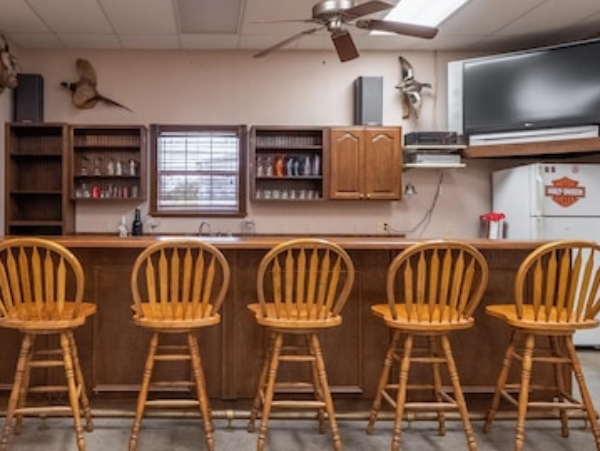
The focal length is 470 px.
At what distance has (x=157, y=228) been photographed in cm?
485

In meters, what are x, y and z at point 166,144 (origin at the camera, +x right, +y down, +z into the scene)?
(-1.46, -0.87, 4.93)

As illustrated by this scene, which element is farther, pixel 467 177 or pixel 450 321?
pixel 467 177

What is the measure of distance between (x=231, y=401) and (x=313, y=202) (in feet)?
9.44

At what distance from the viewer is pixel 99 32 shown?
14.1 feet

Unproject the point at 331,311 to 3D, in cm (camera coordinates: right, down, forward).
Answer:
(14, 43, 247)

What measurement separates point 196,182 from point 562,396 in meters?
3.51

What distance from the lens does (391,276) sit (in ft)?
7.75

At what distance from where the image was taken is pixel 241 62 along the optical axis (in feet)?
16.8

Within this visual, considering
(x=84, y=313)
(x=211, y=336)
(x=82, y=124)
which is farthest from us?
(x=82, y=124)

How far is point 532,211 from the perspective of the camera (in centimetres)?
490

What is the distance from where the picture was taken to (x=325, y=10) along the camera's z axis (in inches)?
121

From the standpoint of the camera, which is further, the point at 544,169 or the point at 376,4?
the point at 544,169

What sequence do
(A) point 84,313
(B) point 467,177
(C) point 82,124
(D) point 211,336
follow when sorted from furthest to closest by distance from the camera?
(B) point 467,177 → (C) point 82,124 → (D) point 211,336 → (A) point 84,313

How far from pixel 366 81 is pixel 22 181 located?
375 centimetres

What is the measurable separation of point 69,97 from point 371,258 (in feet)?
12.5

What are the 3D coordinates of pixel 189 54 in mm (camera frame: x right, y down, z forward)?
(-1221, -1863, 5015)

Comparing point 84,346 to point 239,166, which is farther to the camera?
point 239,166

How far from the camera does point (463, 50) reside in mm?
5523

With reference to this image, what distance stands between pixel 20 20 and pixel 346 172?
3.44 meters

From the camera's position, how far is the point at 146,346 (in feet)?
8.50

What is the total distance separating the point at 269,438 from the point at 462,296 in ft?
4.02

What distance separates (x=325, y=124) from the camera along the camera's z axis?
208 inches
